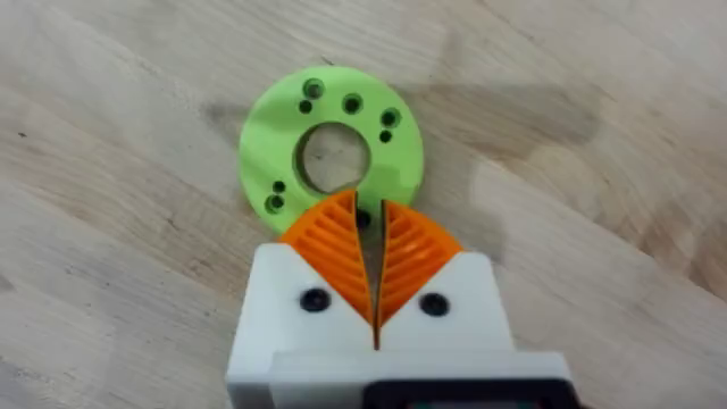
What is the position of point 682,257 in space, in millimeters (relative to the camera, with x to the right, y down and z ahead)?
(180, 34, 239)

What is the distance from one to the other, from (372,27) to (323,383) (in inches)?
7.04

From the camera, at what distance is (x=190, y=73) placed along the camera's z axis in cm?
21.6

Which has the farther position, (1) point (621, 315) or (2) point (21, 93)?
(1) point (621, 315)

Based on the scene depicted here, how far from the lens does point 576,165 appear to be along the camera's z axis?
0.23 metres

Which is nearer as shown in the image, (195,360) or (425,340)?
(425,340)

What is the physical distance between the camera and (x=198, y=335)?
0.23m

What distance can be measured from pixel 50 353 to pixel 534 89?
303 millimetres

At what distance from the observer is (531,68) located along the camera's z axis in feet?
0.73

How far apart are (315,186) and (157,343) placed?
0.12 meters

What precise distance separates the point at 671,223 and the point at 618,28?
0.11 metres

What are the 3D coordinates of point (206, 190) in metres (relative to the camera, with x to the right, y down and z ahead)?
(-0.087, -0.004, 0.223)

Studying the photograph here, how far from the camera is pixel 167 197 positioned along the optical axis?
8.75 inches

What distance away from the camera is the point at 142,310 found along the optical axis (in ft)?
0.75

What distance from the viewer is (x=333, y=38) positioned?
21.7 cm

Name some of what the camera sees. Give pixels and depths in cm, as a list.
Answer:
- lime-green disc (331, 141): 22.1 cm
- small dark screw (364, 216): 20.9 cm

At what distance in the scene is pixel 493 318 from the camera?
13.1cm

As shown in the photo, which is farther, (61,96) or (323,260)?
(61,96)
